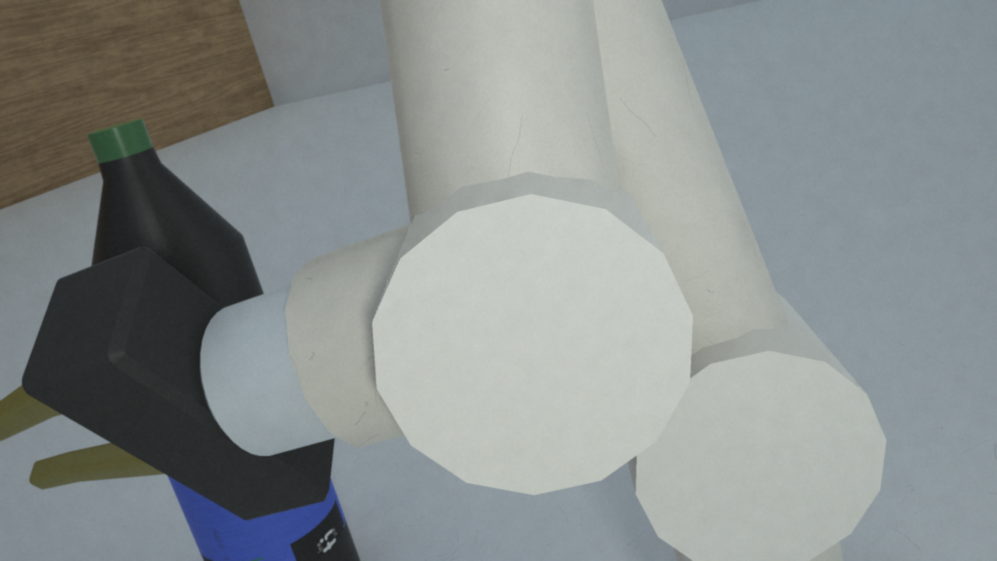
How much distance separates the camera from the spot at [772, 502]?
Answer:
Estimated at 33.2 centimeters.
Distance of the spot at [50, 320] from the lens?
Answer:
It's about 31.1 centimeters away.
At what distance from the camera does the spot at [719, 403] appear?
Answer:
I'd say 32.0 centimeters.
